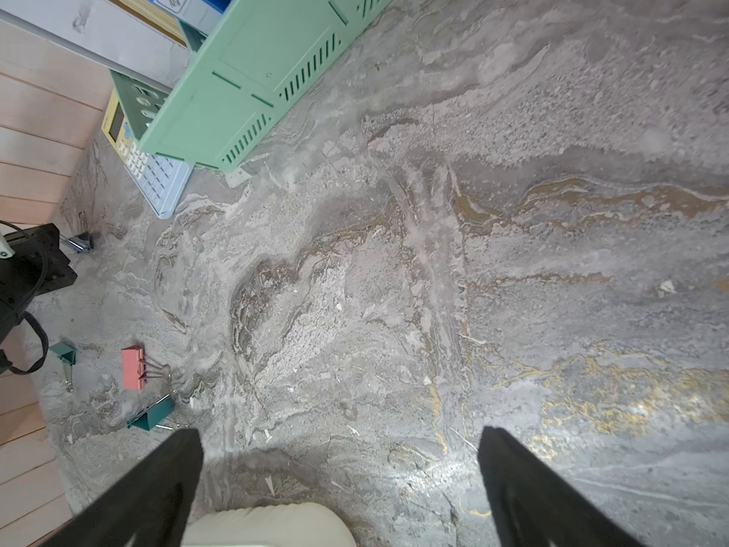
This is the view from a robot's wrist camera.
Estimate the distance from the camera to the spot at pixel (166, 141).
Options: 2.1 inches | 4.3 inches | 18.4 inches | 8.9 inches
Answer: 8.9 inches
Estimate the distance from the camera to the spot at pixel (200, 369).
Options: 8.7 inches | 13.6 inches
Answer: 13.6 inches
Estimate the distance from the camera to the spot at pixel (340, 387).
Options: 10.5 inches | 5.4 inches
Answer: 10.5 inches
